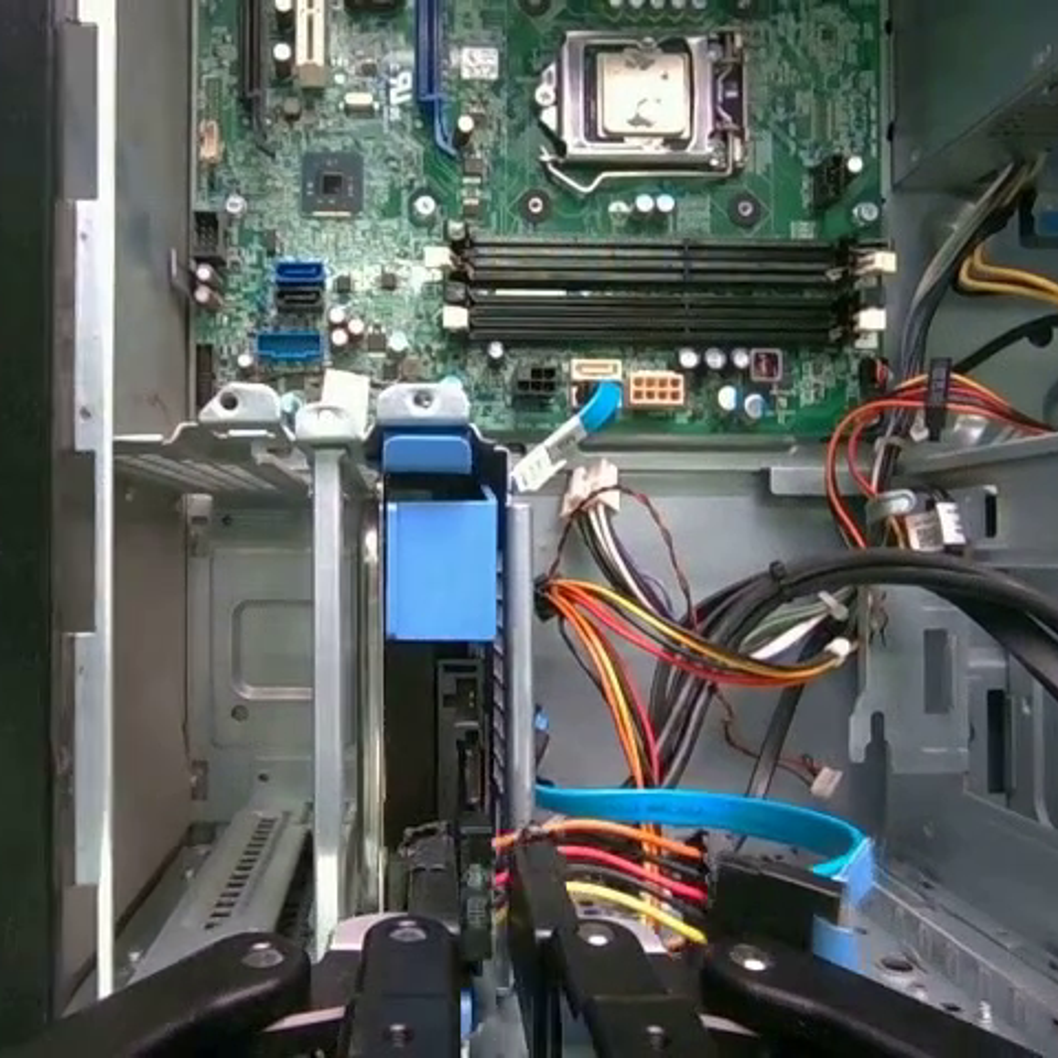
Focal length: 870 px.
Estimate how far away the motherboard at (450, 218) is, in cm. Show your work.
Physical span: about 24.4 cm
Opposite edges: (195, 218), (882, 218)
Apparent span = 882 - 195 = 687 px
Distance from the camera = focal length * physical span / apparent span = 870 * 24.4 / 687 = 30.9 cm
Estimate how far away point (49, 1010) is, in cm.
14.7
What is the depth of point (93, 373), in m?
0.154
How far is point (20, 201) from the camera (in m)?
0.148
